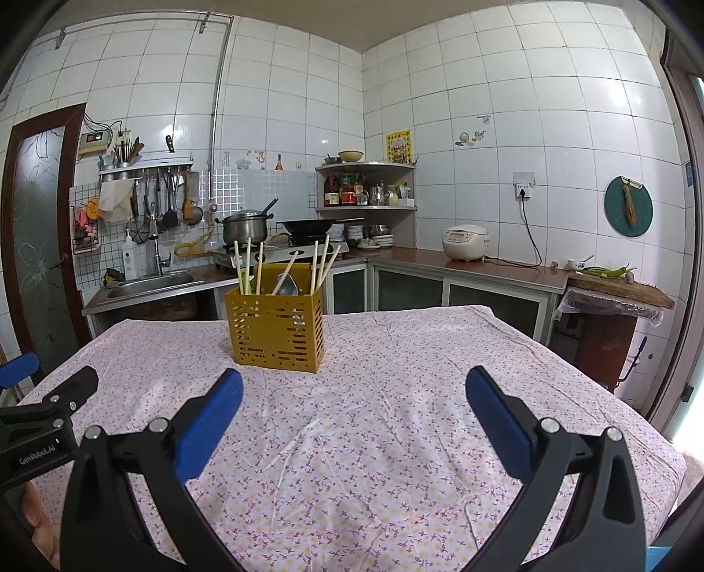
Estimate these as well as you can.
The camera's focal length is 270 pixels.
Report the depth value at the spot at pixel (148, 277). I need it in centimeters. 114.4 centimeters.
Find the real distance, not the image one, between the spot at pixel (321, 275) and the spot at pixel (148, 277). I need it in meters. 1.243 meters.
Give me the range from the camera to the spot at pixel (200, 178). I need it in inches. 52.4 inches.
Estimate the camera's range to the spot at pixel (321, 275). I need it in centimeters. 45.6 centimeters.
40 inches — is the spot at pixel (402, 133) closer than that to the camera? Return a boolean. False
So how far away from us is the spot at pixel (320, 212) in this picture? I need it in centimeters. 200.6 centimeters.
